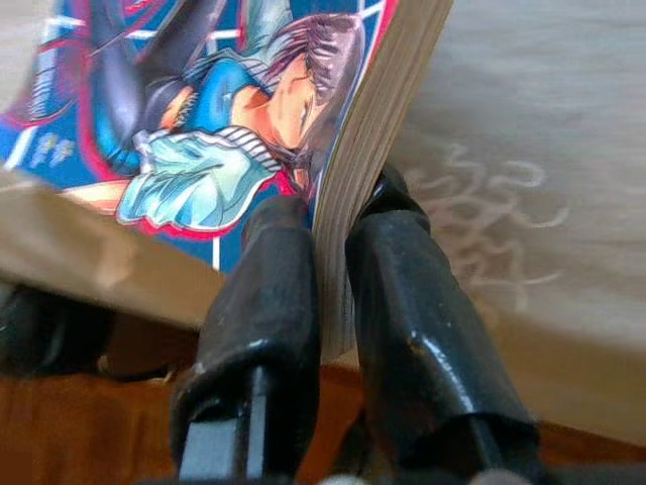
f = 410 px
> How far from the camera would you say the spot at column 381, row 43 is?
7.9 centimetres
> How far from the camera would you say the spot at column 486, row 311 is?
12.6 centimetres
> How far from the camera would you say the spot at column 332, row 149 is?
7.9 centimetres
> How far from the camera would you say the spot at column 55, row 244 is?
19.4 centimetres
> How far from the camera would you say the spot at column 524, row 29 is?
11.0 centimetres
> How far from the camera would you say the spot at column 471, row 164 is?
11.6 centimetres
